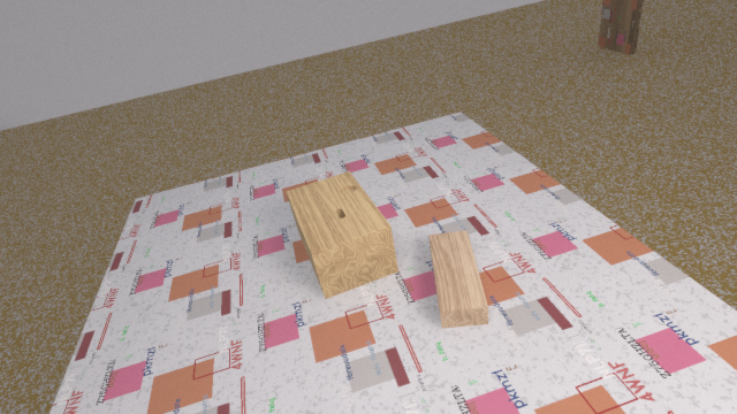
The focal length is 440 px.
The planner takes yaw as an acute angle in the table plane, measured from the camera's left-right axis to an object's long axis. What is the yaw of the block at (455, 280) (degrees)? 88
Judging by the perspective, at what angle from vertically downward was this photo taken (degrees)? 58
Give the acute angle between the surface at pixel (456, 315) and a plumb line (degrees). 1
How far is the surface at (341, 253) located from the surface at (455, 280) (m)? 0.141
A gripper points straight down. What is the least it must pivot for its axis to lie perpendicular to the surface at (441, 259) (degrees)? 0
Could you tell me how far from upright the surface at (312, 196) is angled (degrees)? 90
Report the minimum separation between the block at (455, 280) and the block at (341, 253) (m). 0.046
